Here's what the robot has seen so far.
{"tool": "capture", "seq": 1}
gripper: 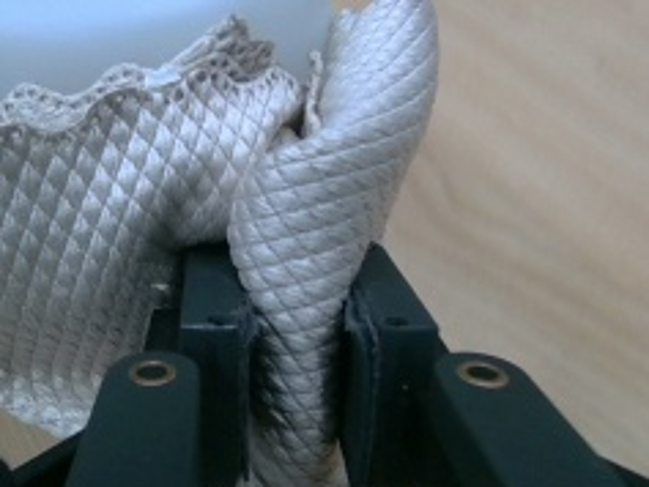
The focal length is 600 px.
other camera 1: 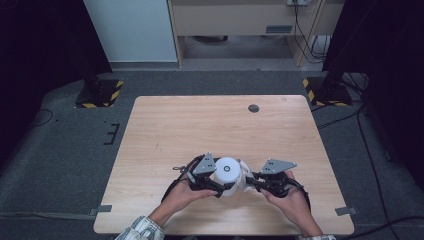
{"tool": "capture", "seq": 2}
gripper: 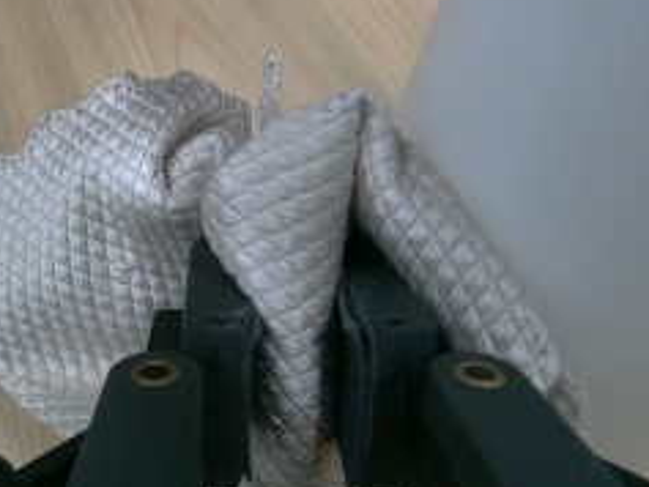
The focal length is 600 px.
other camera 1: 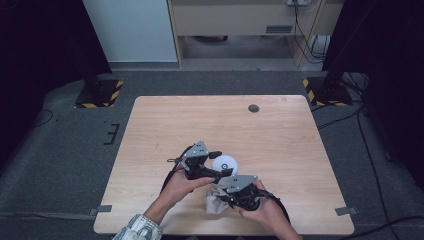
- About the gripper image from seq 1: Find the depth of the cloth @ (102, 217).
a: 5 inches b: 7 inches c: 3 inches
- c
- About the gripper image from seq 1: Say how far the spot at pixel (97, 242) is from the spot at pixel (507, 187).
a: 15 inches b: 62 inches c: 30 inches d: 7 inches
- d
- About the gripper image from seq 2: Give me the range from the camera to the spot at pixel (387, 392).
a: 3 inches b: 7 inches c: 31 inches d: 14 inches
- a
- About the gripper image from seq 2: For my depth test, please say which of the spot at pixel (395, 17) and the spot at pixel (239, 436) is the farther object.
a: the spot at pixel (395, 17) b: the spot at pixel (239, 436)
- a
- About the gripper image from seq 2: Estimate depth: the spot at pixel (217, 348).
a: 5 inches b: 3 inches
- b
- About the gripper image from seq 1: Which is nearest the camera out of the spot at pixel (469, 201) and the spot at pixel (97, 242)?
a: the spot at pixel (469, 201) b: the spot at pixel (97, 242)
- b
